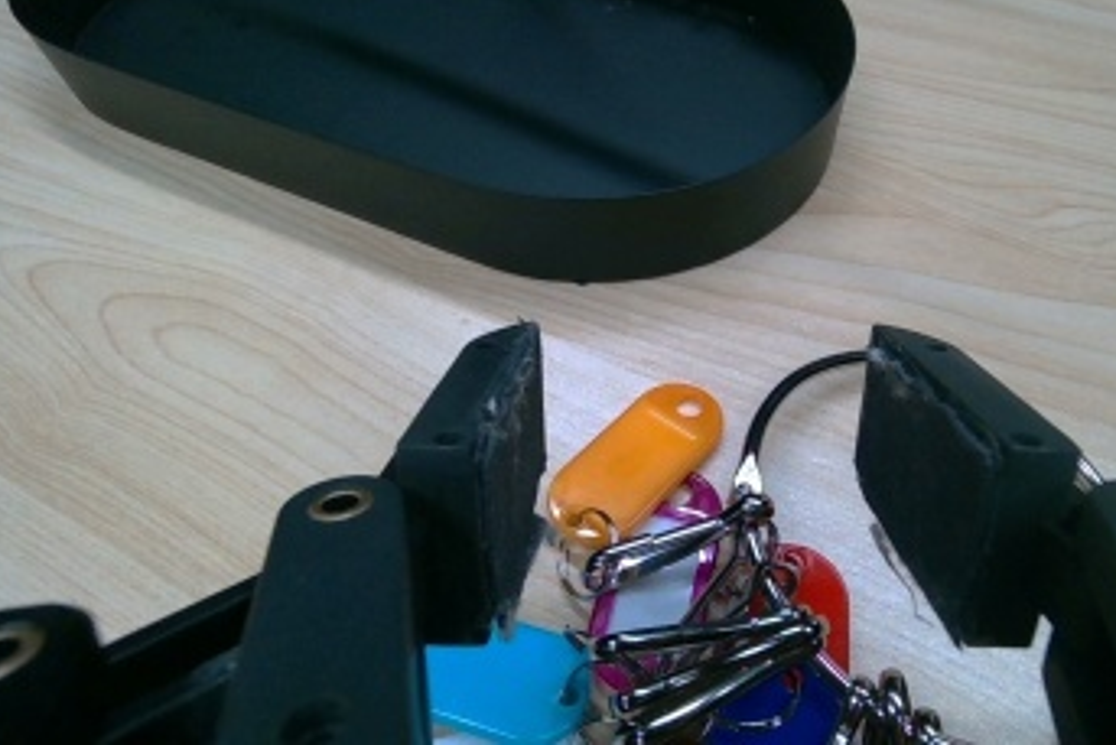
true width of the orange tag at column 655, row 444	0.02 meters
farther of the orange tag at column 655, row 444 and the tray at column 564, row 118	the tray
